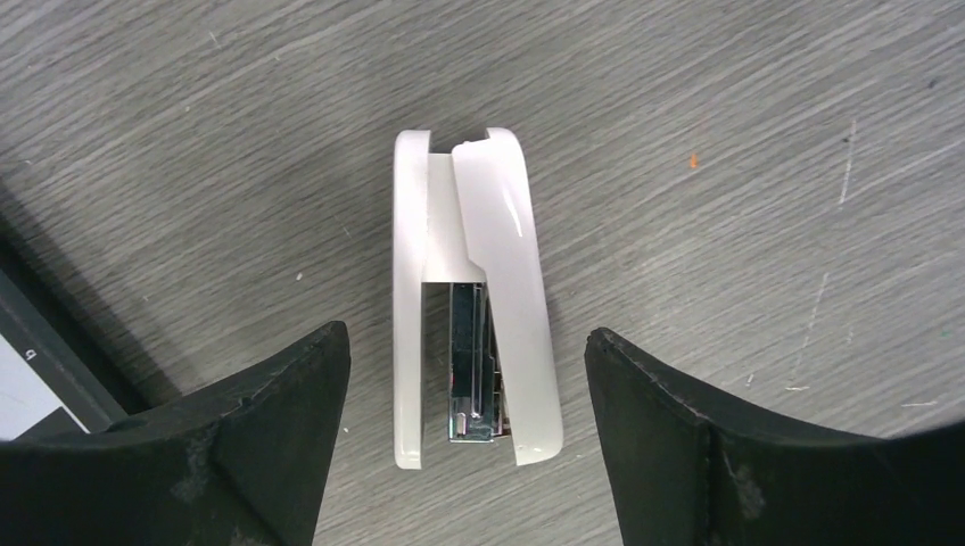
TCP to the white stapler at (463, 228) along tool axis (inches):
0.7
